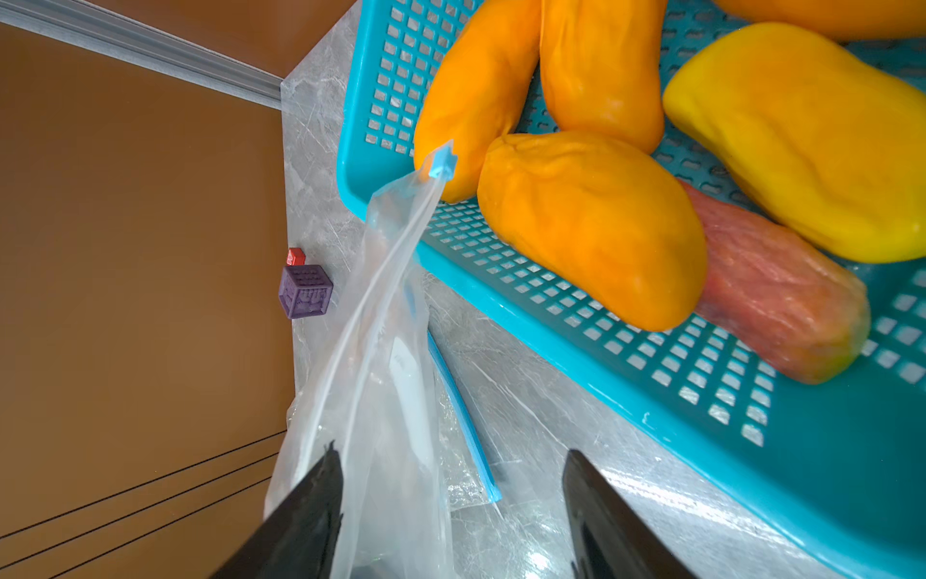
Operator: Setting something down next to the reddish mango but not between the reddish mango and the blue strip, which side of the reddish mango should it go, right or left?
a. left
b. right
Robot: b. right
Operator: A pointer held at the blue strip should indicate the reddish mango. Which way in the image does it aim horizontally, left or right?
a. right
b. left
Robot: a. right
